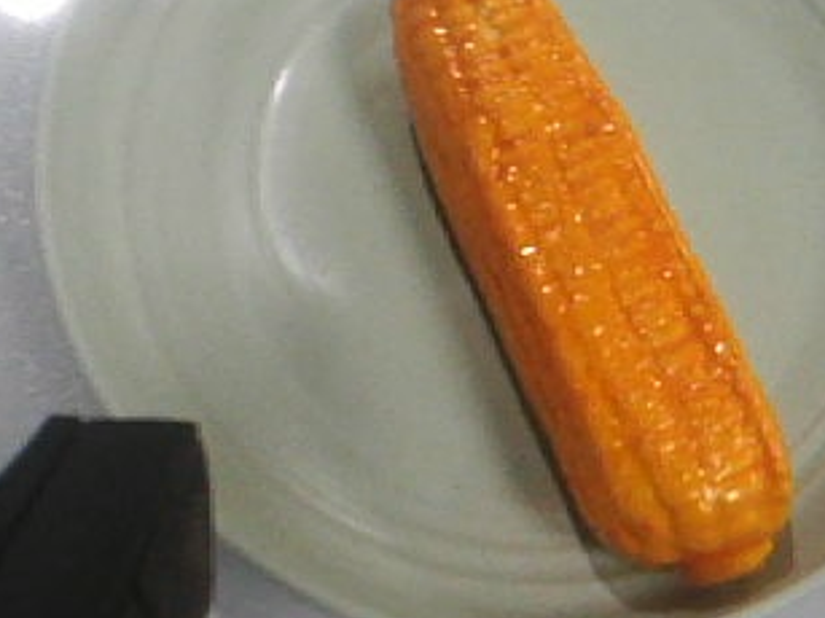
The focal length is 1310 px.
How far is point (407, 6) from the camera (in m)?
0.264
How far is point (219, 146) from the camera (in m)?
0.273
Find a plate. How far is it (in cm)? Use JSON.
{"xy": [262, 286], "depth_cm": 26.6}
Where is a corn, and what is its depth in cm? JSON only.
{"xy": [638, 382], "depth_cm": 23.3}
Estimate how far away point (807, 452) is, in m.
0.270
